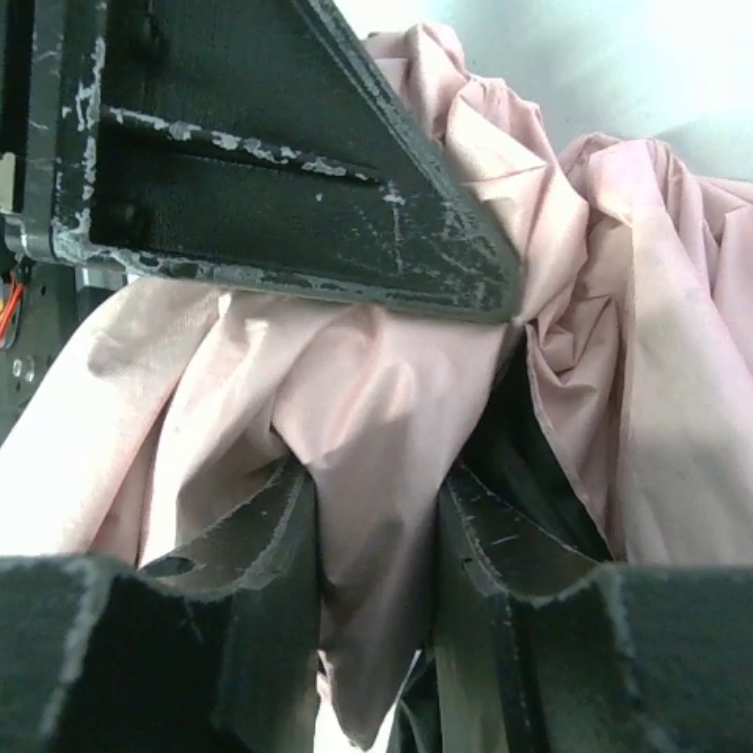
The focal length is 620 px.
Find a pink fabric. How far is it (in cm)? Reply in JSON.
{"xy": [698, 320], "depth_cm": 11.7}
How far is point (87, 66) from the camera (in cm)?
9.3
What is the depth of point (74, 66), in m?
0.092
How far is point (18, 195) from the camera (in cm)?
9.4
